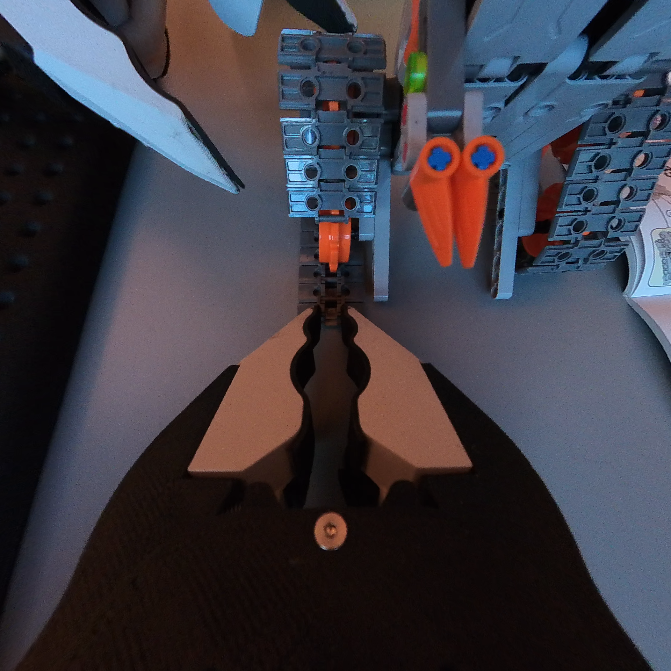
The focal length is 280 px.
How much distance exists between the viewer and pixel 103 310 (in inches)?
6.39

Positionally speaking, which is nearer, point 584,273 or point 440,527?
point 440,527

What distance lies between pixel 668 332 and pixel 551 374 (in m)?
0.061

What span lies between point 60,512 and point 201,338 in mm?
100

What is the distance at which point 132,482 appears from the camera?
0.203 feet

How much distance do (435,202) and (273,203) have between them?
0.149m

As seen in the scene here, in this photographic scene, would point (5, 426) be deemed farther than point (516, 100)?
Yes

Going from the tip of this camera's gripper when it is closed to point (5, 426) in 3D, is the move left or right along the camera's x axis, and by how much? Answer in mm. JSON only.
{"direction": "left", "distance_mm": 147}

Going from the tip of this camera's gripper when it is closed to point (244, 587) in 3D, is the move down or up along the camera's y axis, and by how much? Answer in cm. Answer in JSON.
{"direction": "down", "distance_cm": 5.2}

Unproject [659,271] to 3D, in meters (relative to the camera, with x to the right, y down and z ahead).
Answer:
(0.172, -0.034, 0.150)

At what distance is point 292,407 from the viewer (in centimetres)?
8.0

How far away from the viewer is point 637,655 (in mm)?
41

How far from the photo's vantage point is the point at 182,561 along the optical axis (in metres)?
0.047

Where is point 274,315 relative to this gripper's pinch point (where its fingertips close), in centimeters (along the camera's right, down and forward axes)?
(-3.3, 0.2, 0.7)

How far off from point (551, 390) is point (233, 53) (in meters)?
0.336

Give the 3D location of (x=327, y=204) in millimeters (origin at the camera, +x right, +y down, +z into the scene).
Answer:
(-4, -56, 121)

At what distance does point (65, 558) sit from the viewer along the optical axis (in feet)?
0.409

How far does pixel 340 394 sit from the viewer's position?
0.146 m

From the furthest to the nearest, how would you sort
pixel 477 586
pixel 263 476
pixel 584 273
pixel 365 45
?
pixel 584 273 → pixel 365 45 → pixel 263 476 → pixel 477 586

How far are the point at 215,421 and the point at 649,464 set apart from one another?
0.628ft

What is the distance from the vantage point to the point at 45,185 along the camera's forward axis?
0.164 metres

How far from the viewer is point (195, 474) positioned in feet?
0.208

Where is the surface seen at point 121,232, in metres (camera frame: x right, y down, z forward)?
(-0.136, -0.065, 0.179)

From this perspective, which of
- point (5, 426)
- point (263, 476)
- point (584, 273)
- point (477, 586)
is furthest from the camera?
point (584, 273)

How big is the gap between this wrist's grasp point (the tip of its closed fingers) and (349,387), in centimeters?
4.2

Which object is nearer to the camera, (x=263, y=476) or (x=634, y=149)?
(x=263, y=476)

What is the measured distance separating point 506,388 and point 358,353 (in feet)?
0.303
